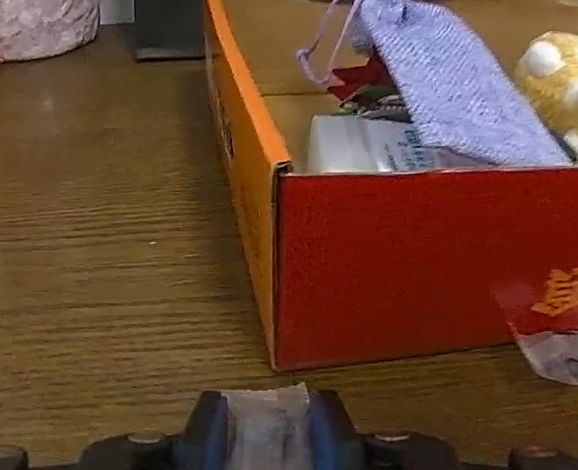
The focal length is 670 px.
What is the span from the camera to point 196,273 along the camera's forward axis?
0.248 meters

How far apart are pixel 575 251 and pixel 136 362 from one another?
0.144 m

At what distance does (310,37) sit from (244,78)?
6.85 inches

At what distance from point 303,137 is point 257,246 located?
0.486 ft

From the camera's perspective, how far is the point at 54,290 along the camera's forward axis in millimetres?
236

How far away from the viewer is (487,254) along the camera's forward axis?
0.190 m

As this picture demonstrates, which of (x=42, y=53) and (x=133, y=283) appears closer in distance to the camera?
(x=133, y=283)

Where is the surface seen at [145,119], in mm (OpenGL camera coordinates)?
(-79, 65, -363)

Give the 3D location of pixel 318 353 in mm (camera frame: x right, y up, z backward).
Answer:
(9, -36, -203)

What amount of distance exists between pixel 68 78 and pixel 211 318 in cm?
25.7

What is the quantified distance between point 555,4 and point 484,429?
308mm

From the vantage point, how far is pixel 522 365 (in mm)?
211

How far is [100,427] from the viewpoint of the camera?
0.185 meters

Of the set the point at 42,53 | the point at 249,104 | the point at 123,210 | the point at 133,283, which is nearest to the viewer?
the point at 249,104

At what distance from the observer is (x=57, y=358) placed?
0.680ft

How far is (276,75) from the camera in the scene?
383mm

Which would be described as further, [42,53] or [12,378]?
[42,53]

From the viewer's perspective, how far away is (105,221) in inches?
10.83

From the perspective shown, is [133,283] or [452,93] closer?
[452,93]

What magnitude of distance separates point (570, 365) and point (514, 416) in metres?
0.028

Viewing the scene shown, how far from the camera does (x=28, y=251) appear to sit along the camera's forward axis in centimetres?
25.5

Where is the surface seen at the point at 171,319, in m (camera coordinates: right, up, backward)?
(-0.040, -0.029, -0.226)

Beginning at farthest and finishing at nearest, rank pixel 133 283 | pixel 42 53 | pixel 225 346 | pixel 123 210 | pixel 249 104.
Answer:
pixel 42 53 > pixel 123 210 > pixel 133 283 > pixel 225 346 > pixel 249 104
